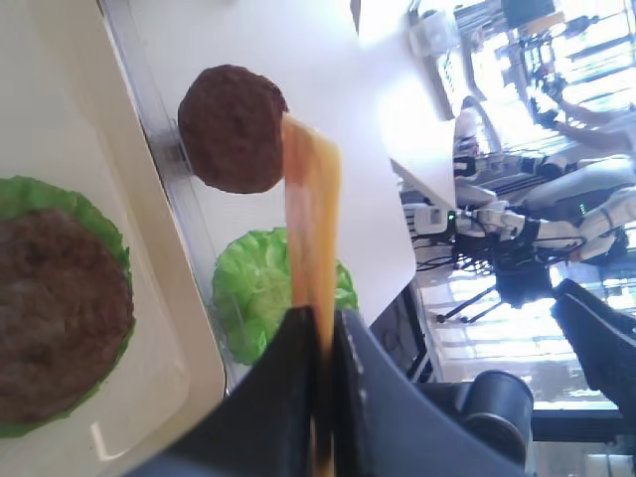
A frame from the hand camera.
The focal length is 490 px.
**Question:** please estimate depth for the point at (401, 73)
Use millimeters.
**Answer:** 989 millimeters

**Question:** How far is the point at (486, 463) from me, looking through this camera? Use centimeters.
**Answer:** 6.0 centimeters

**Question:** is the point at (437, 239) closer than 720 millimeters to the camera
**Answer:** no

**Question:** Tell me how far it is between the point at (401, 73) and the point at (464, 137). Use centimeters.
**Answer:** 76.4 centimeters

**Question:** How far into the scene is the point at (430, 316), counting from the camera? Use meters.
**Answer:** 3.276 meters

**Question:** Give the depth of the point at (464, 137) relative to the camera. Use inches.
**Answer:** 66.0 inches

